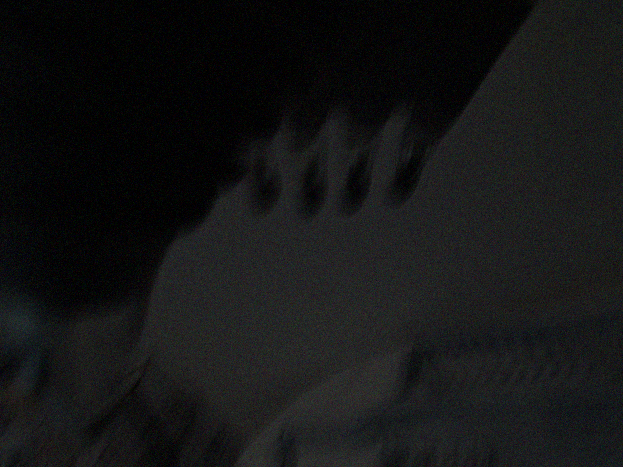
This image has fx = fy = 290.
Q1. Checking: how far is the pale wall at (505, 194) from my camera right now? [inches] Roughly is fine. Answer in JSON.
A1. {"value_in": 18}

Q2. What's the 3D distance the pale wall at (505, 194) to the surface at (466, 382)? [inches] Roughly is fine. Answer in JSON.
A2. {"value_in": 11}

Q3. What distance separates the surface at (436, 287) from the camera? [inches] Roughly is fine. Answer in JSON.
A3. {"value_in": 21}

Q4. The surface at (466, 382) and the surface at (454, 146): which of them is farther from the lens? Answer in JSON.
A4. {"value": "surface at (454, 146)"}

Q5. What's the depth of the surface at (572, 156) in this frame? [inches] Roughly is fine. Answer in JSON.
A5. {"value_in": 16}

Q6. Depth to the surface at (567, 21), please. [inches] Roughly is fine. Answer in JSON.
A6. {"value_in": 14}

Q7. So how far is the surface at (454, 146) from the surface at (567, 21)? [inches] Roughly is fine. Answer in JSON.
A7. {"value_in": 8}

